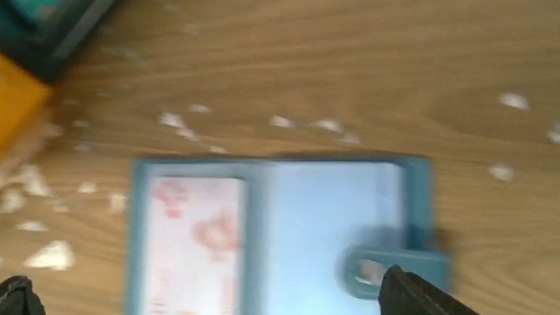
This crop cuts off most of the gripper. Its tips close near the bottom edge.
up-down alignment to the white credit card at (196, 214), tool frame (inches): 3 down
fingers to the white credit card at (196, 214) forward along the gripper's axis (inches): 6
